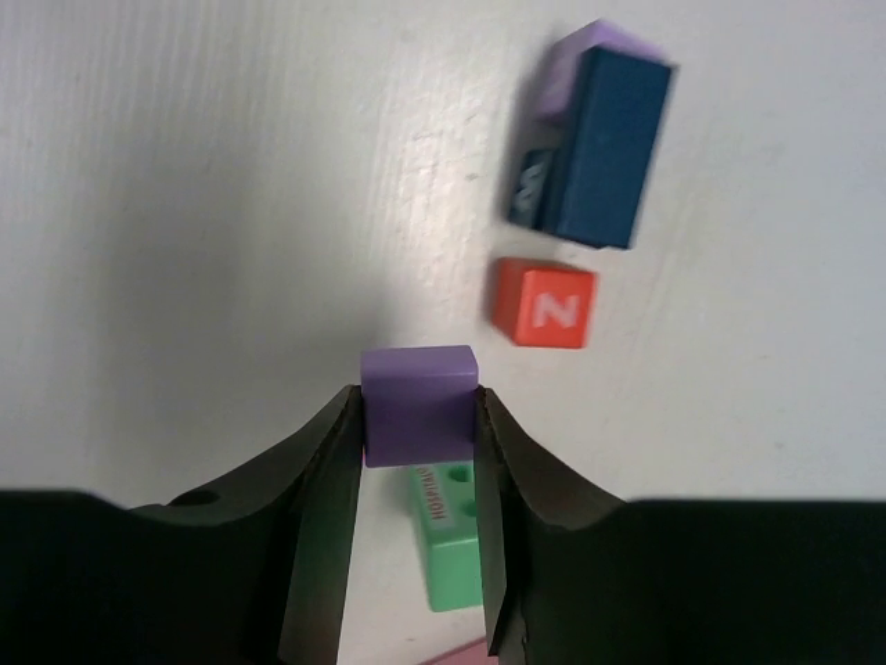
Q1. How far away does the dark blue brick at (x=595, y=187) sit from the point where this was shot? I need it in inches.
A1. roughly 6.9 in

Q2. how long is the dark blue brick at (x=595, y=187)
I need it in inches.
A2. roughly 2.3 in

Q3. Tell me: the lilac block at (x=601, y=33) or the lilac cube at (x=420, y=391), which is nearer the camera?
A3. the lilac cube

